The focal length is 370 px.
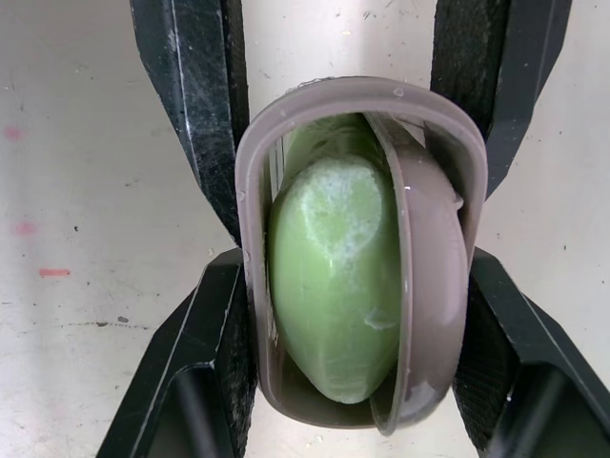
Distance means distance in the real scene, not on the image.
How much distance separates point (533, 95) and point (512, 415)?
0.054 meters

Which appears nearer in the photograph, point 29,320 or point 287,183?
point 287,183

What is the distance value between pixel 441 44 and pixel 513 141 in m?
0.026

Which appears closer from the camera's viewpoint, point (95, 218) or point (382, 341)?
point (382, 341)

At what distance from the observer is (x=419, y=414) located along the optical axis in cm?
6.4

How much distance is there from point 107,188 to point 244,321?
9.5cm

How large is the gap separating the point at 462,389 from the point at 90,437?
5.79 inches

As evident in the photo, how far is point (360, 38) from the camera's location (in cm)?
13.3

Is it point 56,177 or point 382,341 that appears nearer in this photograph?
point 382,341

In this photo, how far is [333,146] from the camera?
0.064 meters

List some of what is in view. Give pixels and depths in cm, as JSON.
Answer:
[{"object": "green soap bar", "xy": [335, 277], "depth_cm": 5.7}]

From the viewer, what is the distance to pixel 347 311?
58mm

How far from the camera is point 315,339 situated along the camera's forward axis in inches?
2.38

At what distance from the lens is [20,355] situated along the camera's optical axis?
0.141m

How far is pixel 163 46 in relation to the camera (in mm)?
57

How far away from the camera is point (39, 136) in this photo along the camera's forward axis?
130 millimetres

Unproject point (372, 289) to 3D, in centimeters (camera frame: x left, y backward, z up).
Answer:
(-1.0, -5.7, -0.9)

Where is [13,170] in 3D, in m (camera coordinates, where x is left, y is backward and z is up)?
(0.104, -0.131, 0.021)
